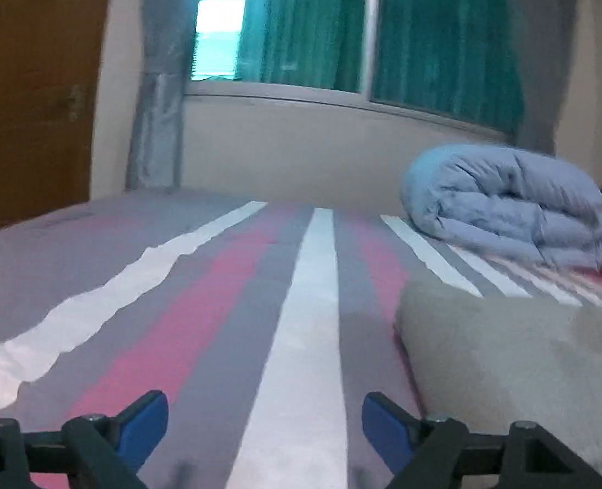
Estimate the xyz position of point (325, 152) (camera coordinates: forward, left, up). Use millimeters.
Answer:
(1617, -98, 364)

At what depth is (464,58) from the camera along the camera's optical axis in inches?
62.72

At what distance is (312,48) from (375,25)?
291mm

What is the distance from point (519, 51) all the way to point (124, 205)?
1673mm

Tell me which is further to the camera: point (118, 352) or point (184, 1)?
point (184, 1)

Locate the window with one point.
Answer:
[349, 20]

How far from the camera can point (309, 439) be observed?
0.678 ft

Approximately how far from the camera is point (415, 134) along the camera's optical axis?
162.1cm

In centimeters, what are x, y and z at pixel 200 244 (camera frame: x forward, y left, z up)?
(60.3, 14.8, 0.1)

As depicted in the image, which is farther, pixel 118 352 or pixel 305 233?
pixel 305 233

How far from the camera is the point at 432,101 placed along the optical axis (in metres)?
1.626

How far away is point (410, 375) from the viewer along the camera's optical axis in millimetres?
291

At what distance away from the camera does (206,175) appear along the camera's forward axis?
1600 mm

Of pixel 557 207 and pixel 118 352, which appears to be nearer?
pixel 118 352

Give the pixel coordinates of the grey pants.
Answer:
(551, 367)

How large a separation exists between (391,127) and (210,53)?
805 millimetres

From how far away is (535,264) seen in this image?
2.763 ft

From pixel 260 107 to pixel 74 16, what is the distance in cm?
89.7

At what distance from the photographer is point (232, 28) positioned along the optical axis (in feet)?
5.169
